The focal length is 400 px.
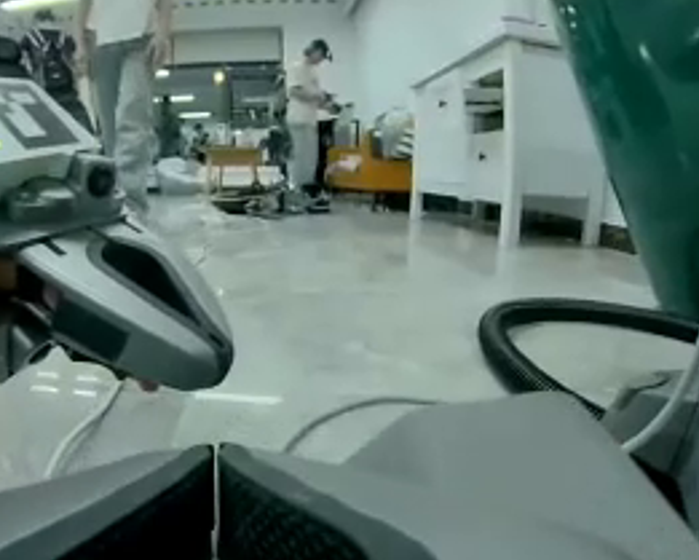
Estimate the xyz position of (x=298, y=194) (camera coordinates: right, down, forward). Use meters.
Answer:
(-0.294, -0.518, 2.413)

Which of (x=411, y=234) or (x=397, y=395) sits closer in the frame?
(x=397, y=395)

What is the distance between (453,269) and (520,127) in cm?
74.6

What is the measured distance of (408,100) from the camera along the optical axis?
141.89 inches

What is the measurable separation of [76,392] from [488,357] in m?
0.48

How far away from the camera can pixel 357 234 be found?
1.65 meters

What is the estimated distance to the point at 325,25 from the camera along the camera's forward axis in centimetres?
486.5

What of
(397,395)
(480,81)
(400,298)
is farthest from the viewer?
(480,81)

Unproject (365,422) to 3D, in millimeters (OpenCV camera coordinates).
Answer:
(18, 132, 381)

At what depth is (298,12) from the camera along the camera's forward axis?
4751 millimetres

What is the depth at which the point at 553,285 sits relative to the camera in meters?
0.97

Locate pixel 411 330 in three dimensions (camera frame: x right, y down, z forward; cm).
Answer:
(9.3, 7.6, 62.6)

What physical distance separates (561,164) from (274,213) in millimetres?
1443

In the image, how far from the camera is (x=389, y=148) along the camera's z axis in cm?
265.8

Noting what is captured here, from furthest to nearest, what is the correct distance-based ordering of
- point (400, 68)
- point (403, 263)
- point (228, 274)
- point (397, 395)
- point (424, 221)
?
1. point (400, 68)
2. point (424, 221)
3. point (403, 263)
4. point (228, 274)
5. point (397, 395)

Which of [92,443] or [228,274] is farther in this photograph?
[228,274]

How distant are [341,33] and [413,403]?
5.64m

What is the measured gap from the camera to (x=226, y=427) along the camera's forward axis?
34.3cm

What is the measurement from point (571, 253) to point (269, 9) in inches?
199.36

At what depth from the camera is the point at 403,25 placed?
3551 millimetres

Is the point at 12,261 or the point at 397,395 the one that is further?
the point at 397,395

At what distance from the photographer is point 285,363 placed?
0.49 metres

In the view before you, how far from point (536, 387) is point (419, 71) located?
3470mm
